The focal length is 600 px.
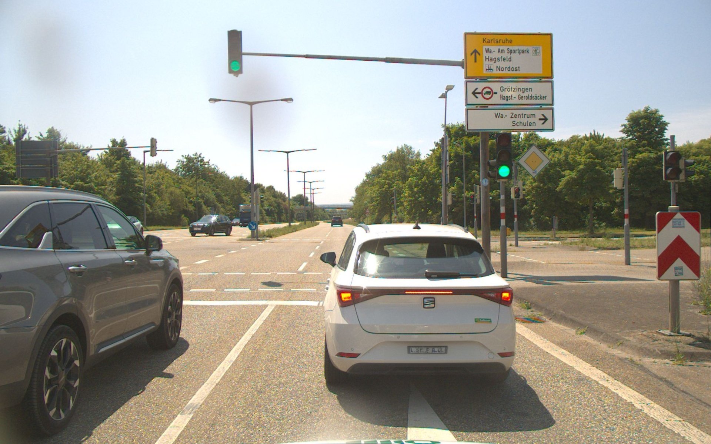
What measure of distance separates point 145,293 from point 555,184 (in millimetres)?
53393

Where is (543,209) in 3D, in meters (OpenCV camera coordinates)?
(17.88, -0.82, 58.88)

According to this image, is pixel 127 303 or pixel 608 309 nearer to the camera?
pixel 127 303

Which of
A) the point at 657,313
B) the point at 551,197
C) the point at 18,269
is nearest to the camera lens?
the point at 18,269

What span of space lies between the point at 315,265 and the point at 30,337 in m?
15.5

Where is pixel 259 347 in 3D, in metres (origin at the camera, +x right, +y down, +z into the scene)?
(-1.21, 1.46, 7.10)

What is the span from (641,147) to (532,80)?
142 ft

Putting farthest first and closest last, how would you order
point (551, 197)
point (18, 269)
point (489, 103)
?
1. point (551, 197)
2. point (489, 103)
3. point (18, 269)

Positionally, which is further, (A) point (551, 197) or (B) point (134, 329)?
(A) point (551, 197)

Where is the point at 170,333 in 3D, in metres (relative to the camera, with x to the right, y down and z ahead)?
(-2.18, 1.26, 6.83)

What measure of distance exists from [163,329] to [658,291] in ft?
29.8

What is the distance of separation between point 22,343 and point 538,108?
51.4 ft

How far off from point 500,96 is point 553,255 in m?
8.33

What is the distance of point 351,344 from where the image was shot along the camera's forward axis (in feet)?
15.8

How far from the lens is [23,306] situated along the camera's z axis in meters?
3.67

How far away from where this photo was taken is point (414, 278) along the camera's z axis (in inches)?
190

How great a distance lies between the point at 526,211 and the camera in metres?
60.7

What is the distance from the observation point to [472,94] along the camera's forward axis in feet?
55.7

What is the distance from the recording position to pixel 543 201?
57377 mm

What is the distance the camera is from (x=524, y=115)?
17040 mm

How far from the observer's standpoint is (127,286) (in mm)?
5433

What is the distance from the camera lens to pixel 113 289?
5096mm

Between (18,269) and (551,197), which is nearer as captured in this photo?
(18,269)
